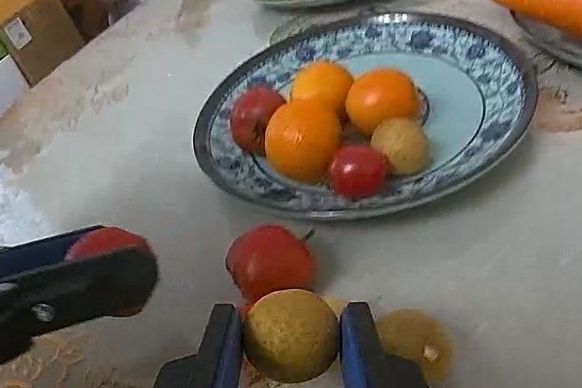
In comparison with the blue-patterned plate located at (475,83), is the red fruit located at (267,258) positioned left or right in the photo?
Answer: left
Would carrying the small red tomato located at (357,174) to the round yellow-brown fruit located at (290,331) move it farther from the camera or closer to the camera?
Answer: closer
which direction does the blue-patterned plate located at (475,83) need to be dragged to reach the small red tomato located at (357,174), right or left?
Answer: left
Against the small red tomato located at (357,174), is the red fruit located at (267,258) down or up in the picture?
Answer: down
